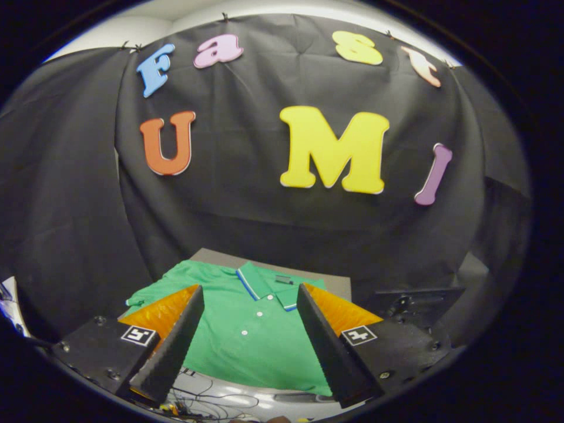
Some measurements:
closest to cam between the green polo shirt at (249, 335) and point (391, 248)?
The green polo shirt at (249, 335)

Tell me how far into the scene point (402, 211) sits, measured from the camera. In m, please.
0.669 meters

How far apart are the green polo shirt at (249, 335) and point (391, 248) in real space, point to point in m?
0.755 meters

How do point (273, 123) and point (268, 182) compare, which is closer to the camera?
Point (273, 123)

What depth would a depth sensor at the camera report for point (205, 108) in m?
0.573 meters

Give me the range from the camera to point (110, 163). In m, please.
0.552 meters

